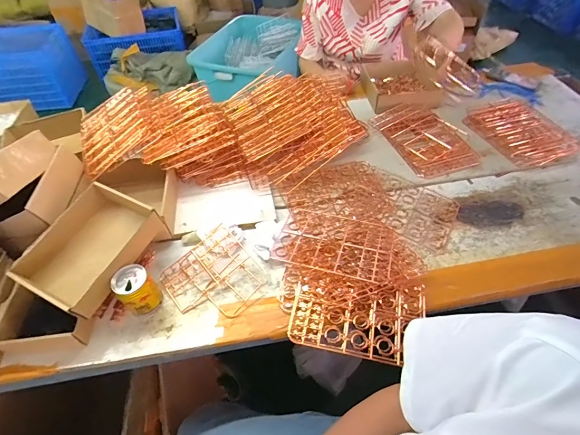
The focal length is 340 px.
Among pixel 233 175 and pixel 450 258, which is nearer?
pixel 450 258

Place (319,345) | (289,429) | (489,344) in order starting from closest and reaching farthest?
(489,344) < (319,345) < (289,429)

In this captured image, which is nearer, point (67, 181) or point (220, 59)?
point (67, 181)

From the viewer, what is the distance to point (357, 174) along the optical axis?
0.81 metres

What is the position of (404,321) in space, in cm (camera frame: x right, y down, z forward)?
(19.9, 18.0, 58.5)

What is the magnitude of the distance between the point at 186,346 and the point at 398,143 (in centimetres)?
68.9

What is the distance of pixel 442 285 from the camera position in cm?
64.1

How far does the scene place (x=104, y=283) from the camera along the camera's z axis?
57.1 centimetres

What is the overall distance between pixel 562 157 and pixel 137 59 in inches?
81.08

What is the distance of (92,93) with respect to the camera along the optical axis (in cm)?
229.1

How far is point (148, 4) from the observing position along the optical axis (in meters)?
2.25

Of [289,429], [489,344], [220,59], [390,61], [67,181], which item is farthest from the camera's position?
[220,59]

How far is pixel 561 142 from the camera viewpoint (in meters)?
0.80

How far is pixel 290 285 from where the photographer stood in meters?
0.65

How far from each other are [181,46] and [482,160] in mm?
1974

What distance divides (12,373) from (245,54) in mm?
1782

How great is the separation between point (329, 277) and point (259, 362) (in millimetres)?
666

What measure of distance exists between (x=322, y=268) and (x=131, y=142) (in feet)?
1.61

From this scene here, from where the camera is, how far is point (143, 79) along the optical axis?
1946 mm

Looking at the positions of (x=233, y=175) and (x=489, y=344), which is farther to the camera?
(x=233, y=175)

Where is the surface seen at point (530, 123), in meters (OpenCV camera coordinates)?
(0.611, -0.238, 0.856)

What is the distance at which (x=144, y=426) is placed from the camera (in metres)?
0.77

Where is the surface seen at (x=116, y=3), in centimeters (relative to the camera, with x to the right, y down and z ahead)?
(-97.0, -119.1, 187.9)
